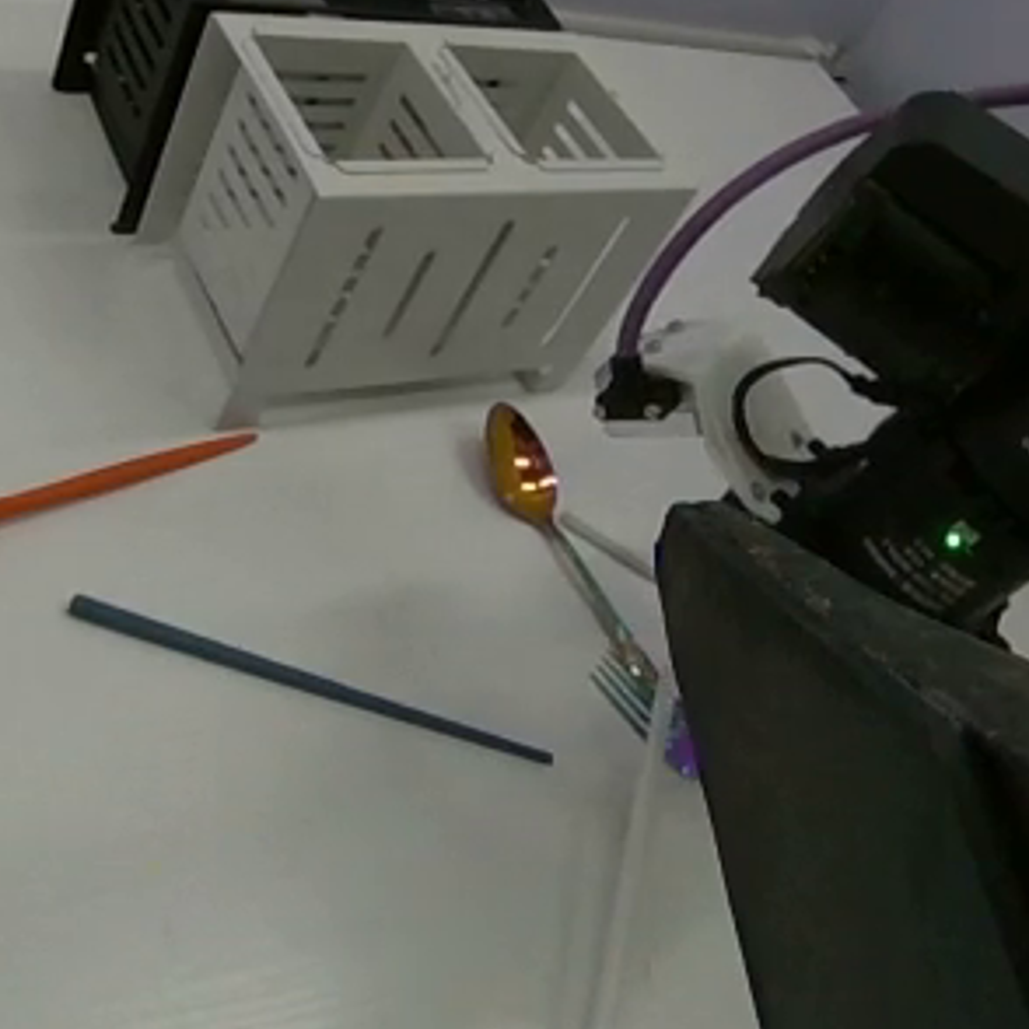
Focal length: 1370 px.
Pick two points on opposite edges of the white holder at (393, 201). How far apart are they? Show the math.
True span ≈ 14.9 cm
Opposite edges: (407, 387), (429, 31)
Span in pixels = sqrt((429 - 407)^2 + (387 - 31)^2) = 357 px
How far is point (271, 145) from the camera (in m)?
0.513
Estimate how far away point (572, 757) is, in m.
0.515
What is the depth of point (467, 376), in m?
0.612
